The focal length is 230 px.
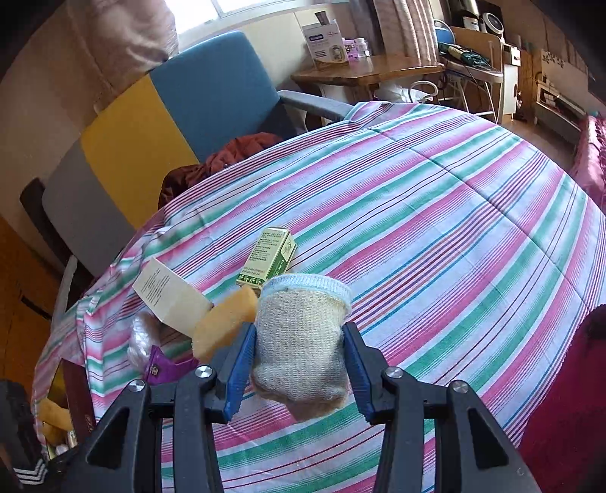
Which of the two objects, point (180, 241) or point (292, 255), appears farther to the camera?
point (180, 241)

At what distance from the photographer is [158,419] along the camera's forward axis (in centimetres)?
6.2

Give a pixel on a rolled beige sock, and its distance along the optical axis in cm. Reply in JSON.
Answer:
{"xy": [301, 337], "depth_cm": 10.8}

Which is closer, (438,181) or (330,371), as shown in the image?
(330,371)

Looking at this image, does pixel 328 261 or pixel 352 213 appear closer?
pixel 328 261

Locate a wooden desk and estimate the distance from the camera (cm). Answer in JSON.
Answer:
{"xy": [364, 72], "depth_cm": 57.7}

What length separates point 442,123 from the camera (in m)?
0.323

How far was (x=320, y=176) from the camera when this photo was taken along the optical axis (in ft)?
1.057

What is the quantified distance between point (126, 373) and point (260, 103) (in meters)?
0.870

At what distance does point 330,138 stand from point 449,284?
1.075 feet

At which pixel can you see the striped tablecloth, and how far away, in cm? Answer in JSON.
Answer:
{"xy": [435, 243], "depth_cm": 20.7}

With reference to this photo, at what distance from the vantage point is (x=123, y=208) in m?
0.708

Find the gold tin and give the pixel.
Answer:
(57, 413)

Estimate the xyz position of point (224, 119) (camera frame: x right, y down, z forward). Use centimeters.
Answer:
(-25.9, -51.5, 68.0)

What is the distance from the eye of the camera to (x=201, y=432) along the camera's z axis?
0.160 ft

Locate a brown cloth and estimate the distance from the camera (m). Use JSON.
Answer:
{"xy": [227, 155], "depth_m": 0.488}

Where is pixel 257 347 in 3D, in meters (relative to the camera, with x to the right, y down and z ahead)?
(-0.020, 0.042, 0.112)

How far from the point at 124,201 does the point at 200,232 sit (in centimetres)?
66.8

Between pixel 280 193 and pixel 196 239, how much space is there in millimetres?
144

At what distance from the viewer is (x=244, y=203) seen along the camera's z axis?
0.340m

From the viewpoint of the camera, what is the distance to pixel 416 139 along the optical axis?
31.4cm

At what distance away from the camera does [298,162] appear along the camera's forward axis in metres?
0.360
